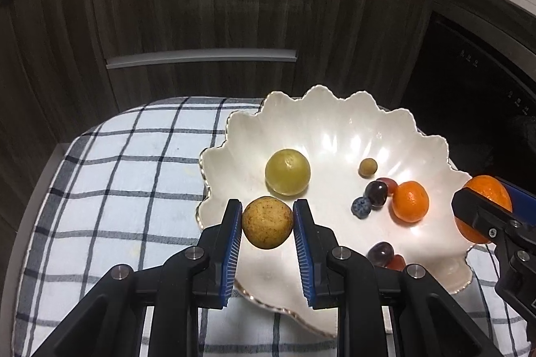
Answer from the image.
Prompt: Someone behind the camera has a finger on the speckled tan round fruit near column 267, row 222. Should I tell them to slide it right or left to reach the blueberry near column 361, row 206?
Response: right

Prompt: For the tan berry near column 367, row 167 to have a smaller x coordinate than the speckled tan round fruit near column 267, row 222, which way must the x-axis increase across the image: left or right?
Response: left

